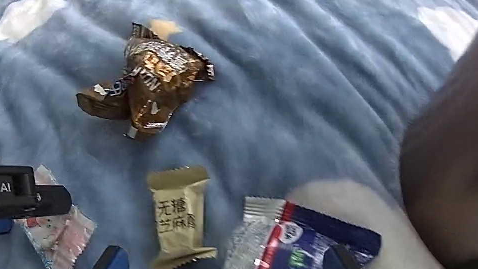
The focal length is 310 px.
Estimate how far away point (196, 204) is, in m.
0.168
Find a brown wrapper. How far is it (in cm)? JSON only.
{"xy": [178, 190], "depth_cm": 16.9}
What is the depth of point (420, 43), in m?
0.218
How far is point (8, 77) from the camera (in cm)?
26.0
